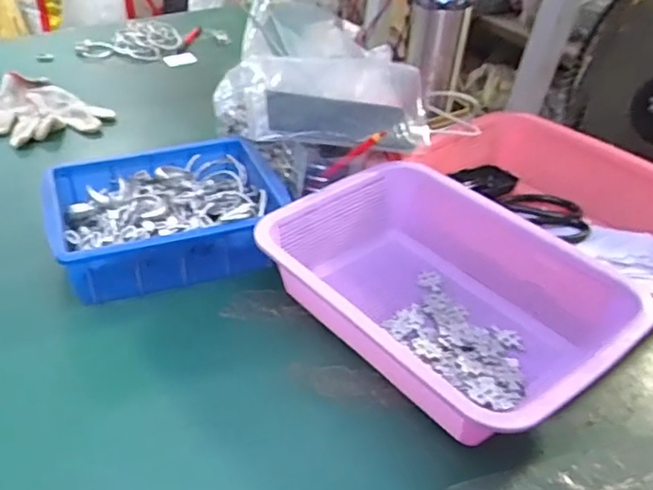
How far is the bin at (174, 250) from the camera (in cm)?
64.2
